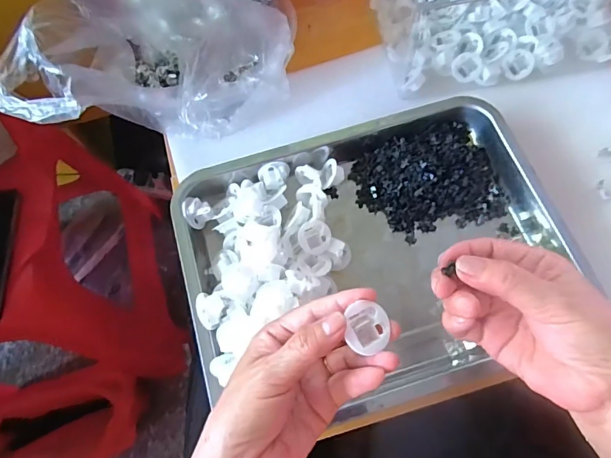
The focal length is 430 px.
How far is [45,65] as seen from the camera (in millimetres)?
379

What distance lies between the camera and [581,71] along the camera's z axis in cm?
53.7

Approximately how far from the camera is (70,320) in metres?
0.636

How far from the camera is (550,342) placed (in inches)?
10.42

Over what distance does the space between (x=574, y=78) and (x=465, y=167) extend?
20.3cm

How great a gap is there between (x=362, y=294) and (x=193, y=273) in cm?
20.1

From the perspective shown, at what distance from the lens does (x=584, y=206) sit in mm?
463

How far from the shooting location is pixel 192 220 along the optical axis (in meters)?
0.452

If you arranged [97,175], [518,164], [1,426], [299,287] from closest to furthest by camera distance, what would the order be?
[299,287], [518,164], [97,175], [1,426]

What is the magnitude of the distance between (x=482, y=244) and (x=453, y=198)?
7.51 inches

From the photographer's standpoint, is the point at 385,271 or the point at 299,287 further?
the point at 385,271

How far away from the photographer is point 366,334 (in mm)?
301

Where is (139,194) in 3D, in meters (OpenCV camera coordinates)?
(-0.402, -0.083, 1.022)

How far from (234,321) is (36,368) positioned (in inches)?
41.78

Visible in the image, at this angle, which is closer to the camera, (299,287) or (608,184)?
(299,287)

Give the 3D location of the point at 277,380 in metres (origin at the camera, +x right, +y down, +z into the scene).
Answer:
(-0.018, 0.094, 0.273)

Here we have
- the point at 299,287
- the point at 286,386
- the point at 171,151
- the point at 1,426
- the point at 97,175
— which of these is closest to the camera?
the point at 286,386

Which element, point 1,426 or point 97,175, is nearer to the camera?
point 97,175

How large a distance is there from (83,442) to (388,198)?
2.969ft

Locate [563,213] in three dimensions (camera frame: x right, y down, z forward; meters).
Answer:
(0.260, -0.016, 0.444)

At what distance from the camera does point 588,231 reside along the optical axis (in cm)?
44.5

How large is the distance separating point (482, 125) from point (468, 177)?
0.208ft

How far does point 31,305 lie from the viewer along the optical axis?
56.0 cm
